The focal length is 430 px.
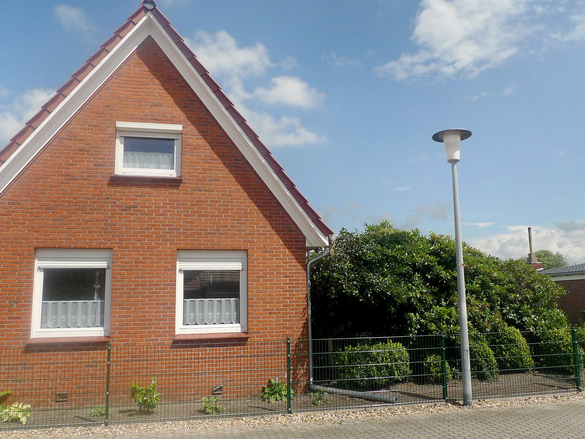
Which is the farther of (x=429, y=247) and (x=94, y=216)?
(x=429, y=247)

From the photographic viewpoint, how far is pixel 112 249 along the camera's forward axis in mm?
8141

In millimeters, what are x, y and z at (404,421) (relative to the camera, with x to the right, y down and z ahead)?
(1875, 3374, 7148)

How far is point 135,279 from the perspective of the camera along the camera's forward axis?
8117 mm

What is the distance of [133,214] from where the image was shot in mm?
8281

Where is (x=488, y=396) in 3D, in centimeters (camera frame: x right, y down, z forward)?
(389, 350, 846)

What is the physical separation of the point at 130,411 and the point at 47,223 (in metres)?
3.75

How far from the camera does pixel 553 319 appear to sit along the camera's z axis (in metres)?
11.9

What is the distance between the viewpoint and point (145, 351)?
7934 mm

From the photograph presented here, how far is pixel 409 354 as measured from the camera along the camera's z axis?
922cm

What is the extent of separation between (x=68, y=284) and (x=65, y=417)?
2302 mm

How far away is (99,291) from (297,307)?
12.6ft

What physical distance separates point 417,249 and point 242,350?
5.30m

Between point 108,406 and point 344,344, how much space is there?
4.91m

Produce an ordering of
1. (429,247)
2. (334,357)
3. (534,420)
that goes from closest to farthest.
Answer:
(534,420)
(334,357)
(429,247)

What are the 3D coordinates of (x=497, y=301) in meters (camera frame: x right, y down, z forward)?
(5.57, 2.23, 11.62)

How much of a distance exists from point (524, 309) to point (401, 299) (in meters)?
4.71

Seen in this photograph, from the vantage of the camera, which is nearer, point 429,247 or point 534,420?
point 534,420

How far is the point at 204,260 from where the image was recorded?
8570 millimetres

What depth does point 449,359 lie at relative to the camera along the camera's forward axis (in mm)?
9797

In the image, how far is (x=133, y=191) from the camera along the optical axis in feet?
27.3

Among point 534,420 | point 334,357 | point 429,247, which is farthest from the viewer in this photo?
point 429,247
